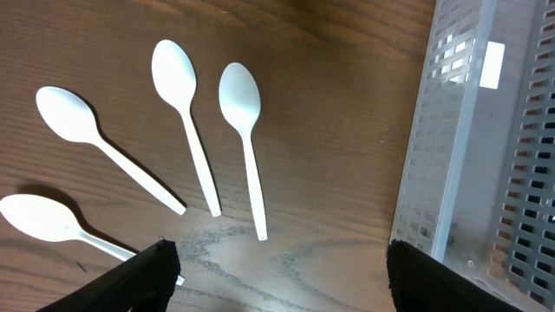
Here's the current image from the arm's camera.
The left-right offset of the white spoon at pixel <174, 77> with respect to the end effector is 10 centimetres to the left.
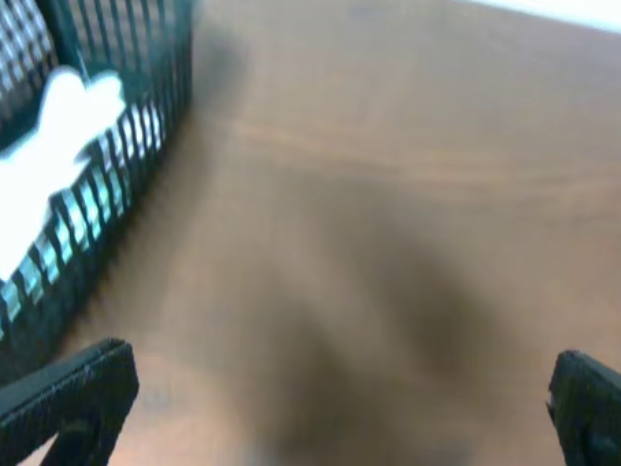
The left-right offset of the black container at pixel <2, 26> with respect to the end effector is 22 centimetres to the left.
